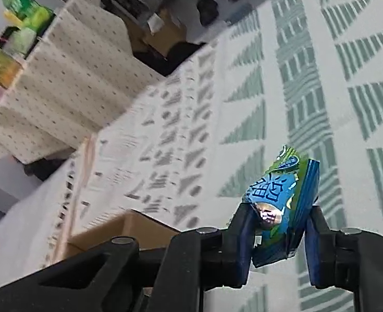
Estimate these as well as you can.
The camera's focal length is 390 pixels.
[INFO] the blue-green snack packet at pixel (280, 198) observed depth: 4.8 in.
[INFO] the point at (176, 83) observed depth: 28.5 in.
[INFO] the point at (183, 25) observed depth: 91.1 in.
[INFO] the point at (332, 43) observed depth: 16.7 in.
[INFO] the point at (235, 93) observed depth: 21.5 in.
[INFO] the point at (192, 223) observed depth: 17.7 in.
